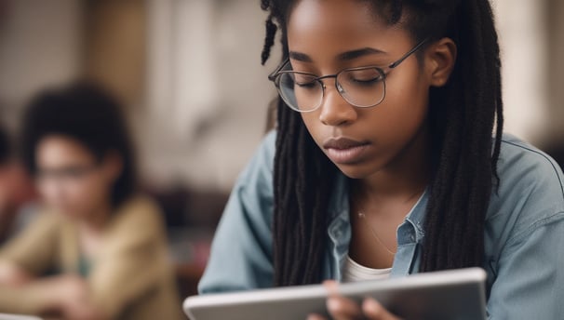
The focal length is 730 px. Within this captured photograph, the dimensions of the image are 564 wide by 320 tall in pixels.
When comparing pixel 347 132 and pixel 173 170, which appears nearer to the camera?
pixel 347 132

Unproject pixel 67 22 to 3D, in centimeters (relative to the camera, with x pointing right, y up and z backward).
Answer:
(-155, 99, -527)

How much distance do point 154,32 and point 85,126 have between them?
3021mm

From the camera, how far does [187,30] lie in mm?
5477

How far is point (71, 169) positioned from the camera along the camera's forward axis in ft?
8.35

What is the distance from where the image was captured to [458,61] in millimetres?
1210

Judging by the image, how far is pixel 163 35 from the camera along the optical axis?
215 inches

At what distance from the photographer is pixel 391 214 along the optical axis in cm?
131

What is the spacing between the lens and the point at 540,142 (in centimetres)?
570

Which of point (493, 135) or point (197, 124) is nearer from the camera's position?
point (493, 135)

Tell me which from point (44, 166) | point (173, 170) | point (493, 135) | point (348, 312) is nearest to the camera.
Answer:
point (348, 312)

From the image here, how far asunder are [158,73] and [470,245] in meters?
4.50

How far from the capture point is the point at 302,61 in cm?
114

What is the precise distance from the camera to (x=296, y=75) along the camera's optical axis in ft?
3.82

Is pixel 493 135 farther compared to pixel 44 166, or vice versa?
pixel 44 166

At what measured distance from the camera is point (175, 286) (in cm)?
228

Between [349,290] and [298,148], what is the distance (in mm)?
426

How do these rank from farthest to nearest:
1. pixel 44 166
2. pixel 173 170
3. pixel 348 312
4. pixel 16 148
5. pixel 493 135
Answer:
pixel 173 170 > pixel 16 148 > pixel 44 166 > pixel 493 135 > pixel 348 312

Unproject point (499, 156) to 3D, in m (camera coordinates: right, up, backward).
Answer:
(0.36, 0.01, -1.22)

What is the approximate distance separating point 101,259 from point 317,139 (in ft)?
4.73

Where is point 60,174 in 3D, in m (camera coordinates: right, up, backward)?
(-0.77, -0.05, -2.54)

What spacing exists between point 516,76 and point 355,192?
15.9 feet

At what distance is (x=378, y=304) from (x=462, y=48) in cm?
47
